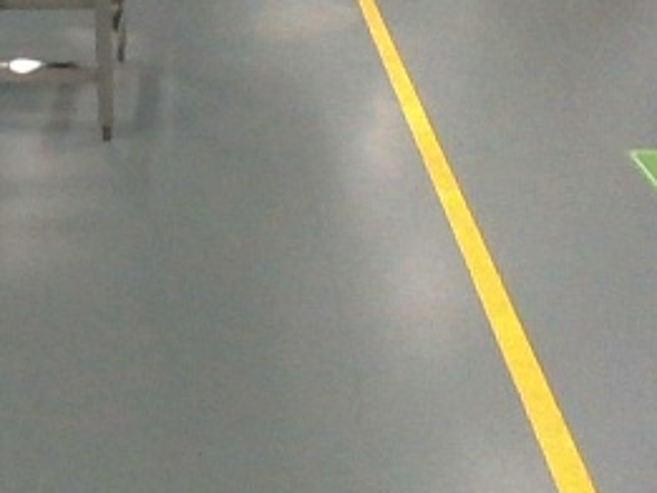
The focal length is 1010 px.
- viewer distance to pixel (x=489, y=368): 179 cm
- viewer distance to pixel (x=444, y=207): 229 cm
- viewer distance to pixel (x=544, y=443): 163 cm
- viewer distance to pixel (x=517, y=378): 177 cm
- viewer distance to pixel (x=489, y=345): 185 cm
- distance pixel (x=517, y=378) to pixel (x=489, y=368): 5 cm
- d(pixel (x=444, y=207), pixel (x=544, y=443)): 77 cm
